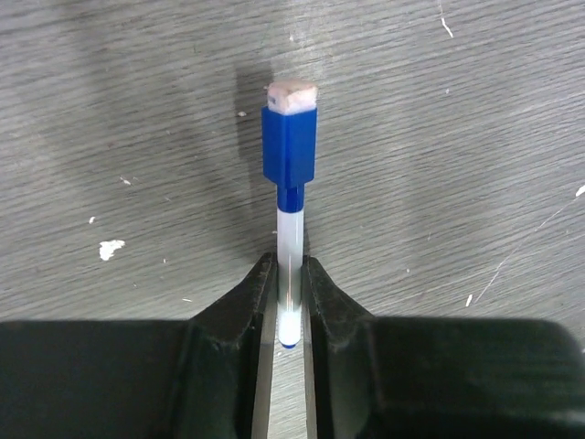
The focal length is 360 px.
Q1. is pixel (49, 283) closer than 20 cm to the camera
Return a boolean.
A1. true

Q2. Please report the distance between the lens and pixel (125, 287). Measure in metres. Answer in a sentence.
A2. From the lens, pixel (125, 287) is about 0.138 m away.

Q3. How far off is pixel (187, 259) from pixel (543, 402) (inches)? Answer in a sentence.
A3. Taking depth into account, pixel (543, 402) and pixel (187, 259) are 4.9 in apart.

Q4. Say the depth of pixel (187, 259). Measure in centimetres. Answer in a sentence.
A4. Along the camera's viewing axis, pixel (187, 259) is 13.9 cm out.

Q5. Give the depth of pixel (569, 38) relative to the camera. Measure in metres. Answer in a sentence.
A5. The z-distance from the camera to pixel (569, 38) is 0.139 m.

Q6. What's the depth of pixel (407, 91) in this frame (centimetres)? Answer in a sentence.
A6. The camera is separated from pixel (407, 91) by 13.1 cm.

